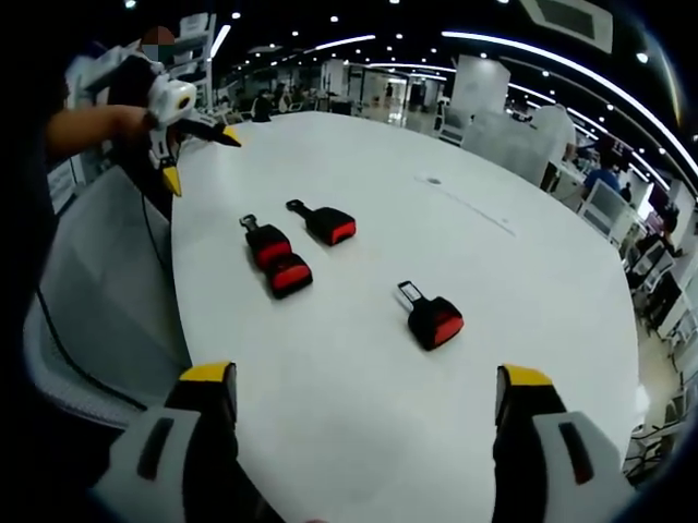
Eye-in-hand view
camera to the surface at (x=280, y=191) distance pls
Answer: 45.3 centimetres.
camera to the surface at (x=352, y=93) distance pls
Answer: 438.4 centimetres.
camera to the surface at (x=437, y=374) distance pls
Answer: 20.4 centimetres.
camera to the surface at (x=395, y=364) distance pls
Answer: 21.1 centimetres.
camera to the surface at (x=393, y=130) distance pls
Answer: 107.3 centimetres.
